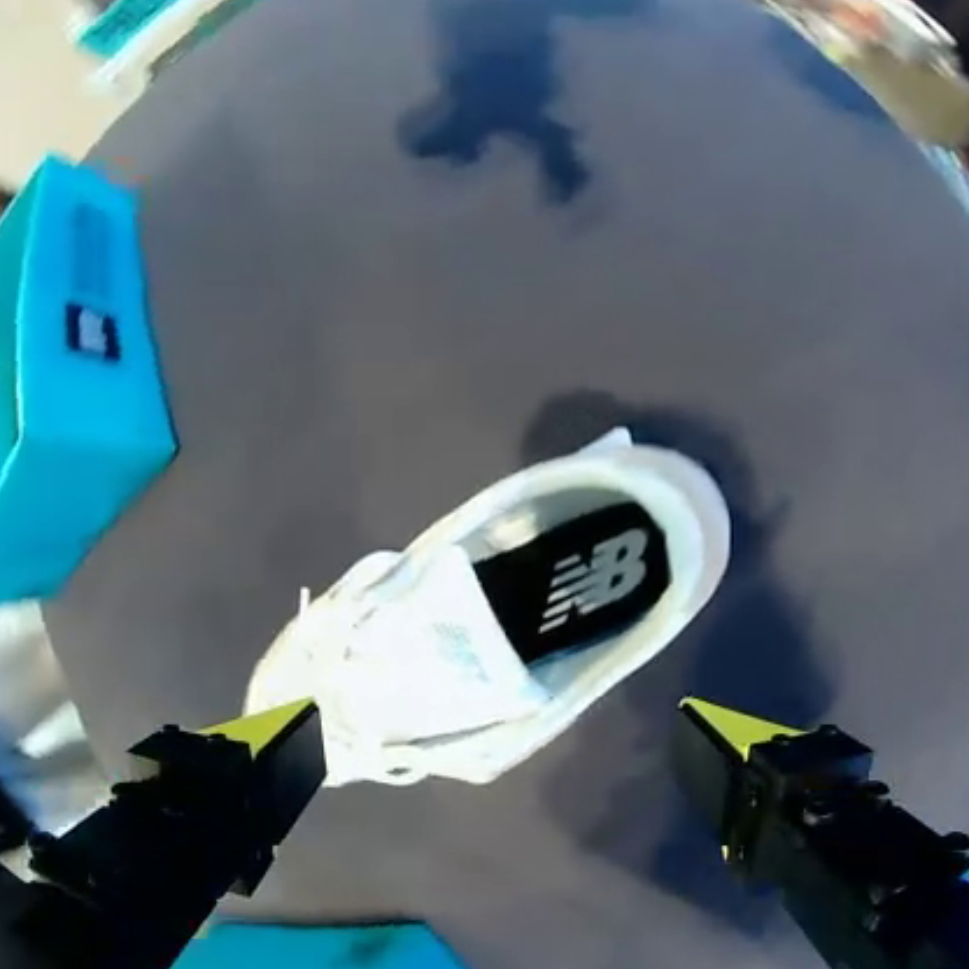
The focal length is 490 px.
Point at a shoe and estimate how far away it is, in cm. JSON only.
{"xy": [455, 651], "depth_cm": 16.3}
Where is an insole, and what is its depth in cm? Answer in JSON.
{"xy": [576, 585], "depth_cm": 22.2}
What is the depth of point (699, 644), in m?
0.247
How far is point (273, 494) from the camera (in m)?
0.298
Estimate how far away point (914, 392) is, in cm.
21.6
